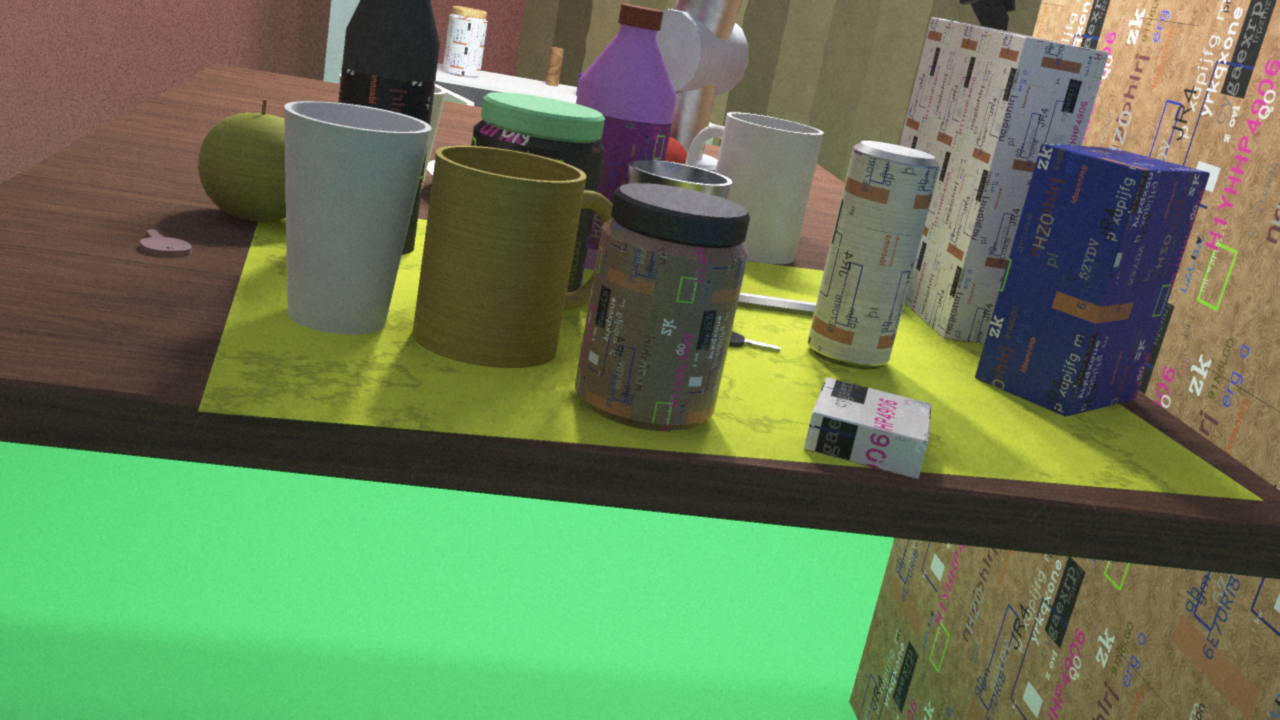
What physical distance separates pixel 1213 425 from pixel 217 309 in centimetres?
91.5

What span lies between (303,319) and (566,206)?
152 mm

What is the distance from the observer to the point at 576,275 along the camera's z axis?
0.752 metres

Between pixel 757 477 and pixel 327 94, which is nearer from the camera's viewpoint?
pixel 757 477

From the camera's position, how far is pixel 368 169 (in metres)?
0.612

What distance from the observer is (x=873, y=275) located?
2.414 feet

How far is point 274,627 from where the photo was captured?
72.22 inches

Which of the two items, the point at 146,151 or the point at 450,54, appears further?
the point at 450,54

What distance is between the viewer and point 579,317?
0.755 m

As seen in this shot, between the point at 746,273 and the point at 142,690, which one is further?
the point at 142,690

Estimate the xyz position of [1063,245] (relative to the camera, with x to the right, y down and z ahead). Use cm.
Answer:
(25.4, -6.9, 73.4)

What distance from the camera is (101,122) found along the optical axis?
3.971 metres

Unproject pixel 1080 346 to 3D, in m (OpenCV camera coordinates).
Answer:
(0.264, -0.008, 0.731)

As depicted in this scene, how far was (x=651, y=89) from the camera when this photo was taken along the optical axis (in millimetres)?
836

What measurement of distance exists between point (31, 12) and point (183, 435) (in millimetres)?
3706

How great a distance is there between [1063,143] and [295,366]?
1.755 feet

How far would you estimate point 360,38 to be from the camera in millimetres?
762
